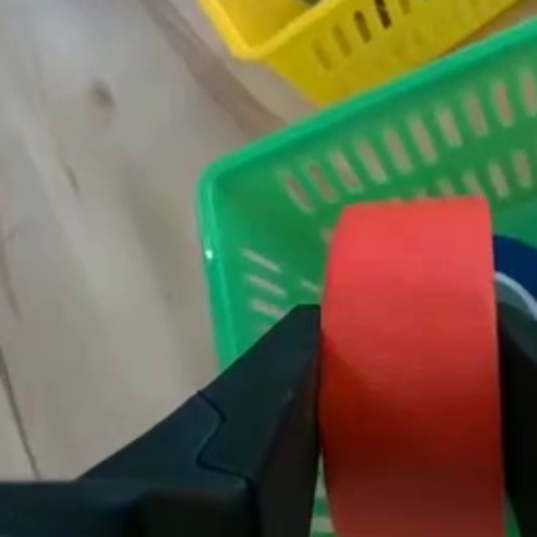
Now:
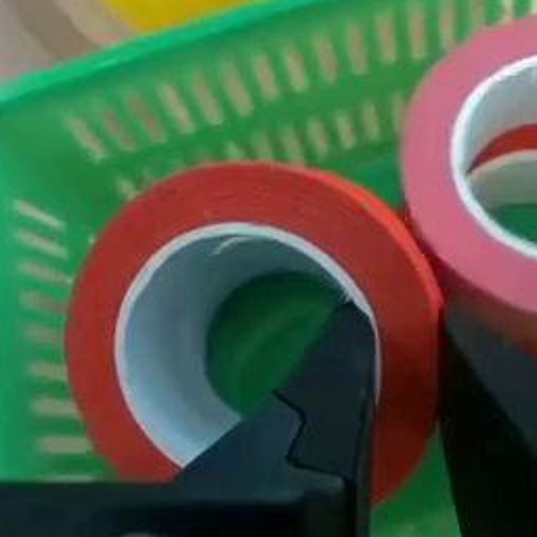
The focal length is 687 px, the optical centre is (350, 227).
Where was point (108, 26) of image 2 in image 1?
[289, 100]
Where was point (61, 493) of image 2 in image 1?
on the gripper
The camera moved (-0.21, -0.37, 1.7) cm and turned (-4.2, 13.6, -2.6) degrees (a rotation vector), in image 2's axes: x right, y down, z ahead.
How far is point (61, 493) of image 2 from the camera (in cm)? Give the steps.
In image 1: it moves with the camera, so can't triangulate
Depth ≈ 3.6 cm
